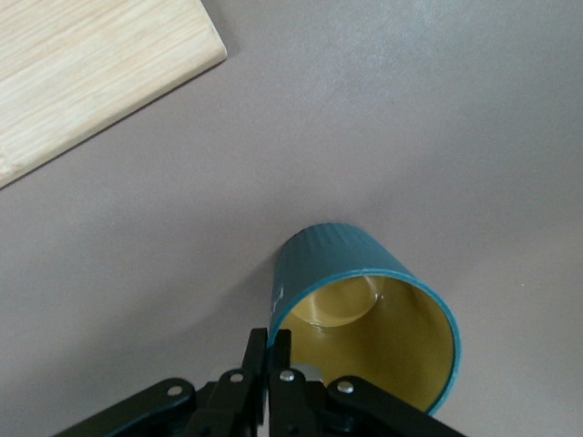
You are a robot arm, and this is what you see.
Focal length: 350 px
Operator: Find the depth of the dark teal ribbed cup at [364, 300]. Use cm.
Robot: Approximately 23.4 centimetres.
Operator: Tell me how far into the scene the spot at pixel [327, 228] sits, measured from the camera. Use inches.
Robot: Approximately 8.4 inches.
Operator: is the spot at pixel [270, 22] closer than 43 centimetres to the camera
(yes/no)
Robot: Yes.
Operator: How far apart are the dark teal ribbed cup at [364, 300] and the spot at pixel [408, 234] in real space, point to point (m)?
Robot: Approximately 0.052 metres.
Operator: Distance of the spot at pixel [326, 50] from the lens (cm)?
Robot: Approximately 20.3 centimetres.
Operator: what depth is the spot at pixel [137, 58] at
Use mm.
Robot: Approximately 183 millimetres.
